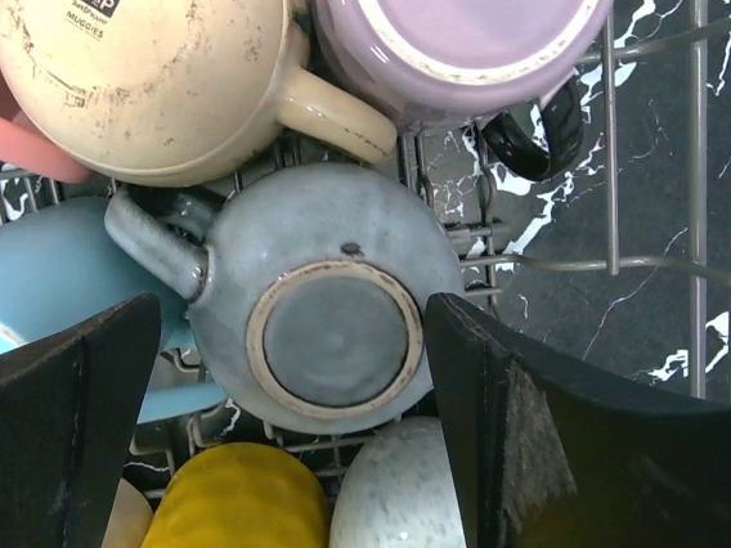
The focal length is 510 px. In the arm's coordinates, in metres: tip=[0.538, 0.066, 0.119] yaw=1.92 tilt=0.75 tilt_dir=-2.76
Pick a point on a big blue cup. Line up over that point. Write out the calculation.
Big blue cup: pixel (49, 270)
Spot straight below the gripper: (292, 300)
Gap right in the image: about -0.077 m
Gap up in the image: about 0.007 m
Image right, in the arm's axes = (cos(yaw), sin(yaw)) = (cos(1.92), sin(1.92)) = (-0.342, 0.940)
Image up, in the arm's axes = (-sin(yaw), cos(yaw)) = (-0.940, -0.342)
Move = gap right * image right + gap up * image up = -0.077 * (-0.342, 0.940) + 0.007 * (-0.940, -0.342) = (0.020, -0.075) m
New position = tip + move = (0.538, 0.066) + (0.020, -0.075) = (0.558, -0.009) m
Distance to move = sqrt(0.020^2 + (-0.075)^2) = 0.078 m
Already lined up (within 0.02 m)? 0.078 >= 0.02, so no
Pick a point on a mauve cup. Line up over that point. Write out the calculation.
Mauve cup: pixel (449, 27)
Spot straight below the gripper: (292, 300)
Gap right in the image: about 0.043 m
Gap up in the image: about 0.076 m
Image right, in the arm's axes = (cos(yaw), sin(yaw)) = (cos(1.92), sin(1.92)) = (-0.342, 0.940)
Image up, in the arm's axes = (-sin(yaw), cos(yaw)) = (-0.940, -0.342)
Move = gap right * image right + gap up * image up = 0.043 * (-0.342, 0.940) + 0.076 * (-0.940, -0.342) = (-0.086, 0.014) m
New position = tip + move = (0.538, 0.066) + (-0.086, 0.014) = (0.452, 0.080) m
Distance to move = sqrt((-0.086)^2 + 0.014^2) = 0.087 m
Already lined up (within 0.02 m)? 0.087 >= 0.02, so no
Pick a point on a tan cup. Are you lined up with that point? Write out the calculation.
Tan cup: pixel (152, 49)
Spot straight below the gripper: (292, 300)
Gap right in the image: about -0.036 m
Gap up in the image: about 0.070 m
Image right, in the arm's axes = (cos(yaw), sin(yaw)) = (cos(1.92), sin(1.92)) = (-0.342, 0.940)
Image up, in the arm's axes = (-sin(yaw), cos(yaw)) = (-0.940, -0.342)
Move = gap right * image right + gap up * image up = -0.036 * (-0.342, 0.940) + 0.070 * (-0.940, -0.342) = (-0.053, -0.058) m
New position = tip + move = (0.538, 0.066) + (-0.053, -0.058) = (0.485, 0.008) m
Distance to move = sqrt((-0.053)^2 + (-0.058)^2) = 0.079 m
Lined up (within 0.02 m)? 0.079 >= 0.02, so no
